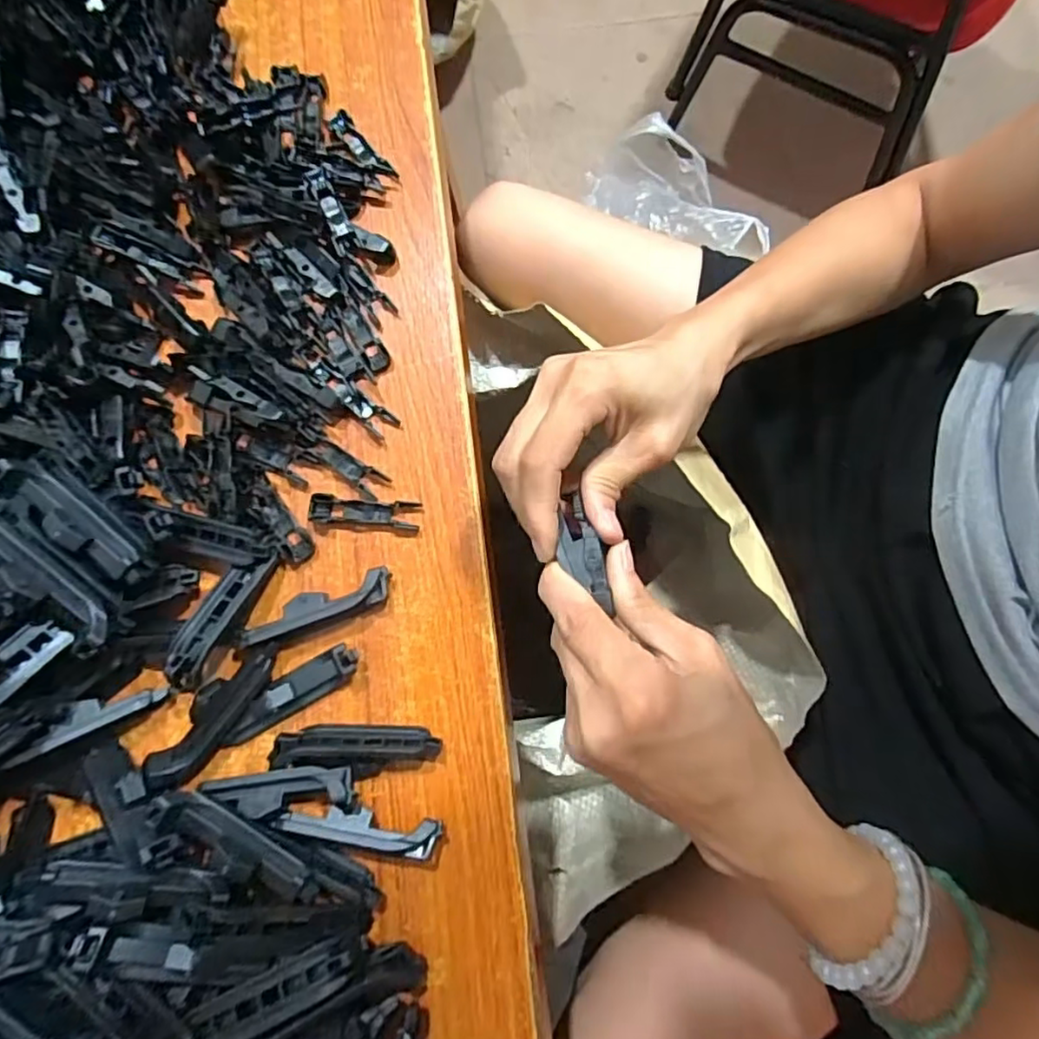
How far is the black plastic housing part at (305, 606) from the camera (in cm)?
30.1
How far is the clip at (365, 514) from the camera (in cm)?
31.6
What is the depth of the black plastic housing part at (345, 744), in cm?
28.7
